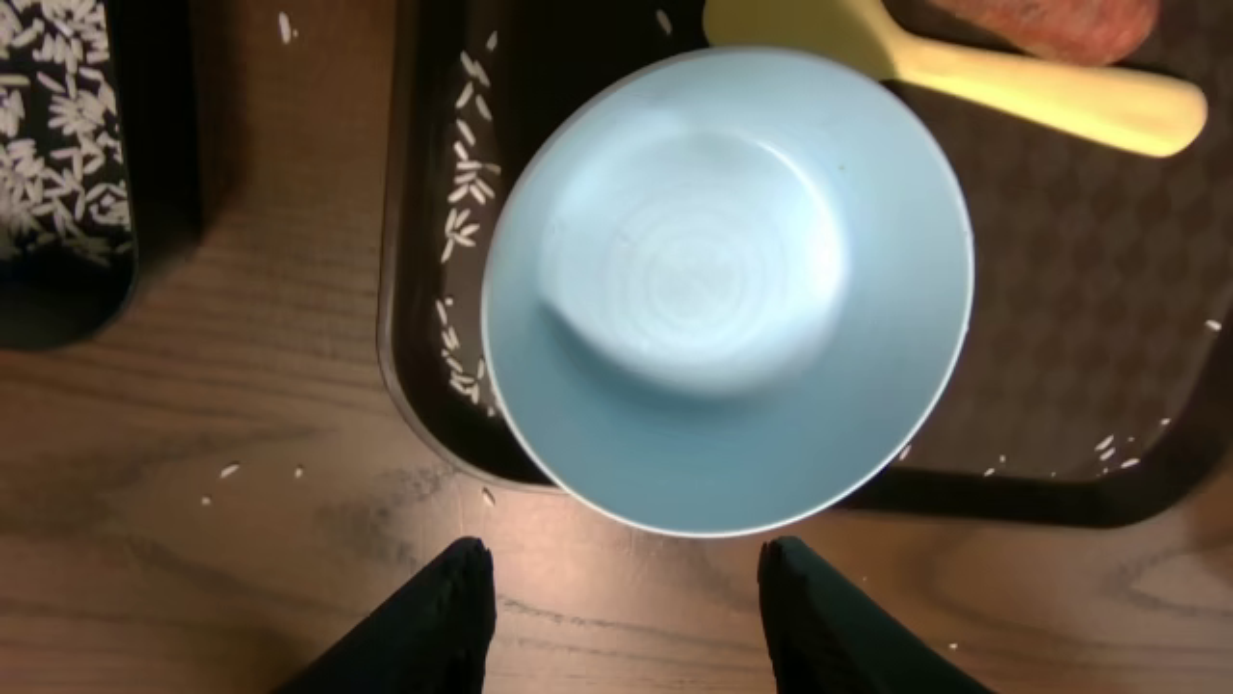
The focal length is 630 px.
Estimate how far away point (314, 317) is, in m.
0.181
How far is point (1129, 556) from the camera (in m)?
0.257
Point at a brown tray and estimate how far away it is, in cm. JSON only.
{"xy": [1099, 359], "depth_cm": 22.0}
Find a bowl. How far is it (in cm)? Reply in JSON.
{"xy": [729, 268], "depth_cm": 19.0}
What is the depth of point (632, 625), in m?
0.234
